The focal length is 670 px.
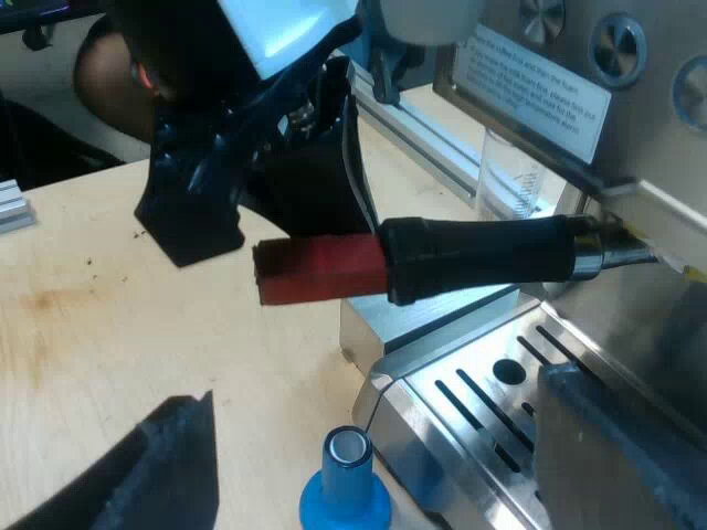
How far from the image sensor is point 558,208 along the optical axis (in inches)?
15.82

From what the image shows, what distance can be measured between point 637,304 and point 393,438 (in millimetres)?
153

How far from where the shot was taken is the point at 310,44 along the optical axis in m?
0.198

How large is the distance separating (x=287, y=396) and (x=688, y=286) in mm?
244

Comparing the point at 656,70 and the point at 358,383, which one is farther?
the point at 358,383

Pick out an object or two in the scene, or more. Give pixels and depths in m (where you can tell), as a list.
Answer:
- blue tamper (344, 490): 0.339 m
- wooden table (111, 330): 0.472 m
- slotted drip tray (497, 407): 0.371 m
- measuring glass (508, 176)

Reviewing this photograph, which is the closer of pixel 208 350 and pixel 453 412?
pixel 453 412

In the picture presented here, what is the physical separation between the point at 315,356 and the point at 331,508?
0.128 m

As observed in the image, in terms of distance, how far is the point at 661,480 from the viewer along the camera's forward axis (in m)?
0.077

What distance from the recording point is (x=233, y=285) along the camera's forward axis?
0.511 metres

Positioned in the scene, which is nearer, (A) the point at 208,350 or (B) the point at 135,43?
(B) the point at 135,43

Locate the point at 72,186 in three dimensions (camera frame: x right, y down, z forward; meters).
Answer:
(-0.252, -0.079, 0.590)

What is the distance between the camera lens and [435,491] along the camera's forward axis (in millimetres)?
359

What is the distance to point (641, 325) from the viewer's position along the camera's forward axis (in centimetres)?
37.5

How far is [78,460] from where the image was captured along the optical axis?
39.7 centimetres

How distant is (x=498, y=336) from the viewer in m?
0.409

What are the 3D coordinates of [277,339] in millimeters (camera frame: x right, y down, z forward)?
(-60, 44, 473)

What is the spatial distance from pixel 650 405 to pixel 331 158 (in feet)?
0.843
